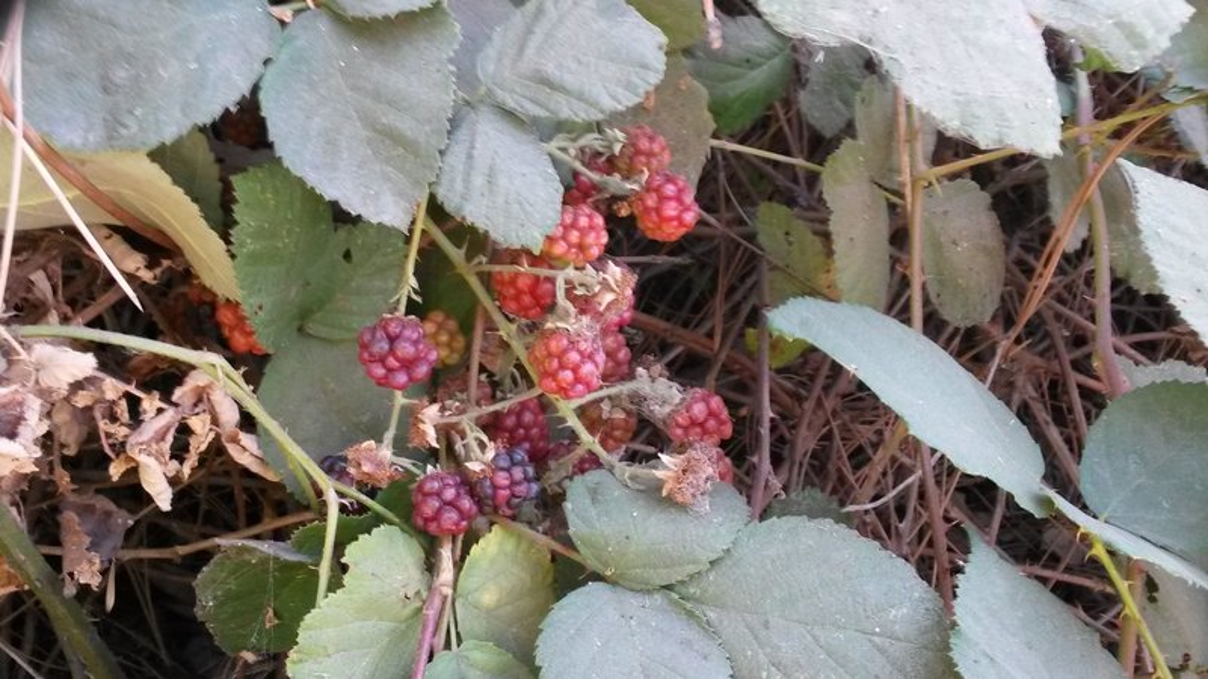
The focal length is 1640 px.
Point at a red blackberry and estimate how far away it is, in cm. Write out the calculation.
Pixel: (396, 352)
Opposite edges: (361, 331), (431, 373)
Size in pixels = √((431 − 361)² + (373 − 331)²) = 82 px
True size ≈ 1.6 cm
Depth = focal length × true size ÷ size in pixels = 1640 × 1.6 ÷ 82 = 32.0 cm
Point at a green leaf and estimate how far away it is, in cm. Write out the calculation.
Pixel: (923, 393)
Opposite edges: (796, 299), (1050, 510)
Size in pixels = √((1050 − 796)² + (510 − 299)²) = 330 px
True size ≈ 6.7 cm
Depth = focal length × true size ÷ size in pixels = 1640 × 6.7 ÷ 330 = 33.3 cm
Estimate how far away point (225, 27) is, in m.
0.301
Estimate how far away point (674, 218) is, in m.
0.343
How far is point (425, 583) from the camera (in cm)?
32.7
